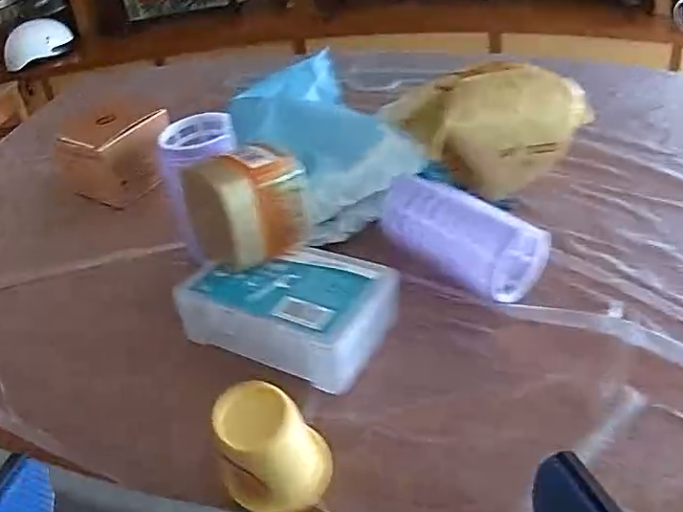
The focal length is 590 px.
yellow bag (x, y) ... (503,122)
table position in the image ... (661,327)
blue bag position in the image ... (317,136)
